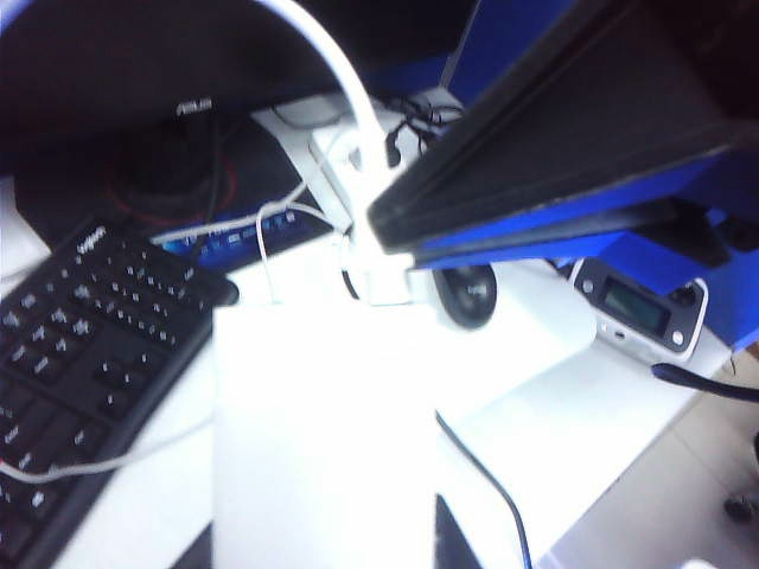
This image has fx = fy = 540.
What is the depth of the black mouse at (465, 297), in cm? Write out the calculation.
Actual size ≈ 5.6 cm
Edge pixels: (441, 301), (496, 294)
Size in pixels = √((496 − 441)² + (301 − 294)²) = 55 px
Depth = focal length × actual size ÷ size in pixels = 540 × 5.6 ÷ 55 = 55.0 cm
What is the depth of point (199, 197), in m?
0.534
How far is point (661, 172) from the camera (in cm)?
8.9
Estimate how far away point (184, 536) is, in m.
0.384
